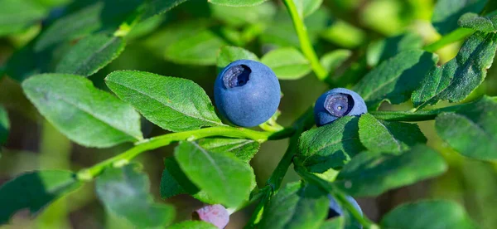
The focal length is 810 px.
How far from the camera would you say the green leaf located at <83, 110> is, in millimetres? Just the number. 94
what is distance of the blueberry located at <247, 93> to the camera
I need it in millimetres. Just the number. 99
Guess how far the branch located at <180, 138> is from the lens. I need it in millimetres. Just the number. 98
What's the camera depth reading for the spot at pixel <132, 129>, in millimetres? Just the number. 96
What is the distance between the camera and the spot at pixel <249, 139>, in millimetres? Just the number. 108
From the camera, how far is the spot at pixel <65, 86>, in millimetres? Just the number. 95
